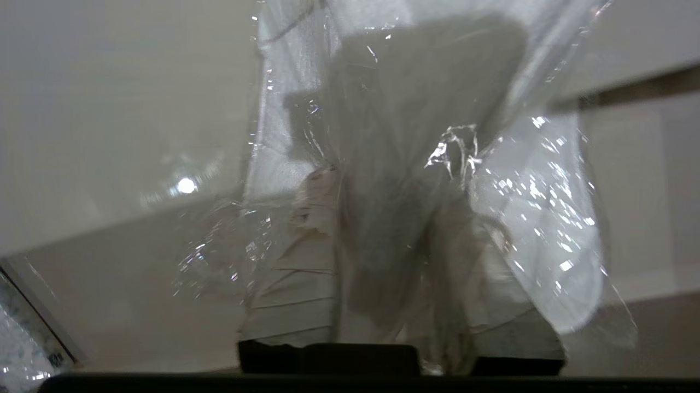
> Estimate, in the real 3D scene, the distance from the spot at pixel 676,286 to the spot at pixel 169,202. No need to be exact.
The segment joining the spot at pixel 676,286 and the spot at pixel 169,202 has a length of 0.55 meters.
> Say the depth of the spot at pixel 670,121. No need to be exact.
The spot at pixel 670,121 appears at a camera distance of 0.33 meters.
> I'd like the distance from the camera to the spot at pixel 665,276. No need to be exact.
The spot at pixel 665,276 has a depth from the camera of 0.37 meters.
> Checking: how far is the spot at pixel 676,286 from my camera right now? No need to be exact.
The z-distance from the camera to the spot at pixel 676,286 is 0.36 meters.
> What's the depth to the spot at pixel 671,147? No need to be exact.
From the look of it, the spot at pixel 671,147 is 0.33 meters from the camera.
